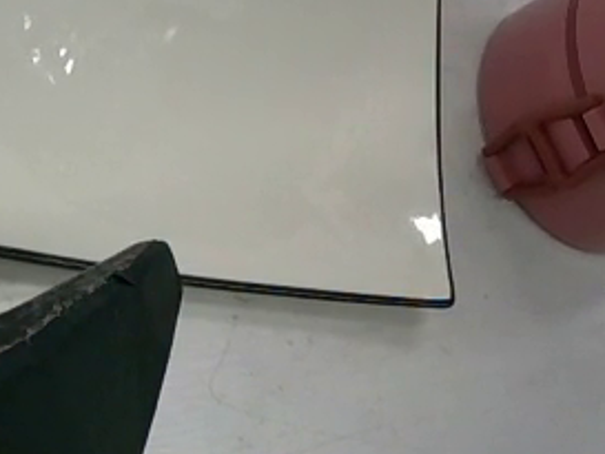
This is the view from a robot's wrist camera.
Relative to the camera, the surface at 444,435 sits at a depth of 38cm.
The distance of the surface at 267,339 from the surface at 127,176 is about 8cm.
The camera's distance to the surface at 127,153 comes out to 33cm.
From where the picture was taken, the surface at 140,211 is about 33cm away.
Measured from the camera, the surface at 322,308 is 36cm away.
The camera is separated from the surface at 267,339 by 35cm.
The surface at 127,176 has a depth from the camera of 33cm.
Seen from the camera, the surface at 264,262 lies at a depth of 34cm.
